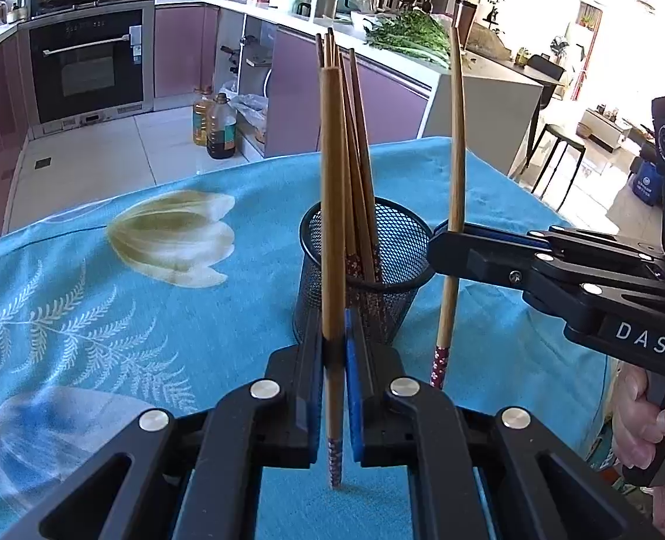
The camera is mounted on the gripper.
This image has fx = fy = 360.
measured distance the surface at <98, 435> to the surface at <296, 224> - 26.8 cm.
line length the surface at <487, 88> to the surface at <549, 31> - 536.5 cm.
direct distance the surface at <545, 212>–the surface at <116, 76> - 237.0 cm.
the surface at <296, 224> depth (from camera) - 36.3 cm.
